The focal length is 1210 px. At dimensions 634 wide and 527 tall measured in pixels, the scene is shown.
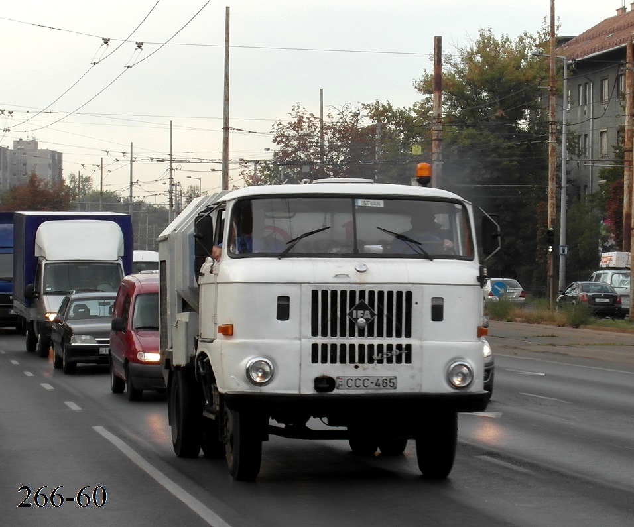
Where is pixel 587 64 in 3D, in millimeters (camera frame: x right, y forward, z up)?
(16625, 74500, 12209)

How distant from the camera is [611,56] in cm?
7119

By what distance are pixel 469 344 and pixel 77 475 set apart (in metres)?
3.40

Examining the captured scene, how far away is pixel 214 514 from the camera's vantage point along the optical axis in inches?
316

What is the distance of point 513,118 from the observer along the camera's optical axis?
7075cm

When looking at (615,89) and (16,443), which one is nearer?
(16,443)

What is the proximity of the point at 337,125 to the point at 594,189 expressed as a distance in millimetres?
16879

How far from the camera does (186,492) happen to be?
8.97 meters

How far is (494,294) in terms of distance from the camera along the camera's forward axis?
47375 millimetres

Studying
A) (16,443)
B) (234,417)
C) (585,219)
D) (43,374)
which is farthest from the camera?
(585,219)

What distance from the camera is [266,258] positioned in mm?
9078

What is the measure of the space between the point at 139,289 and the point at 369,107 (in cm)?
6279

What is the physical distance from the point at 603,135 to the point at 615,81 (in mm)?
3661

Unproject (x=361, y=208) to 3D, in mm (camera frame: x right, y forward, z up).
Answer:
(346, 9391, 426)

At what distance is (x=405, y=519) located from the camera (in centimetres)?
788

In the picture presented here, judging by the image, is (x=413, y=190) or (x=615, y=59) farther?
(x=615, y=59)

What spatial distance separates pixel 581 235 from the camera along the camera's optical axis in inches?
2562

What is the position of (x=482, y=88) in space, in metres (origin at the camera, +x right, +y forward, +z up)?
(9.77, 71.69, 10.34)

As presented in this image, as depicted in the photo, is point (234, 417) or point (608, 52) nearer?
point (234, 417)

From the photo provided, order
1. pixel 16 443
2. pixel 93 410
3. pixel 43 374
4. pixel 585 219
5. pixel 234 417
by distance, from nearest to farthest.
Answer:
1. pixel 234 417
2. pixel 16 443
3. pixel 93 410
4. pixel 43 374
5. pixel 585 219

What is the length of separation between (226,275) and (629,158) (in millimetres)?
34495

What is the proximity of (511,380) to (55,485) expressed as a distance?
11.7 m

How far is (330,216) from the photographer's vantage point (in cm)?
932
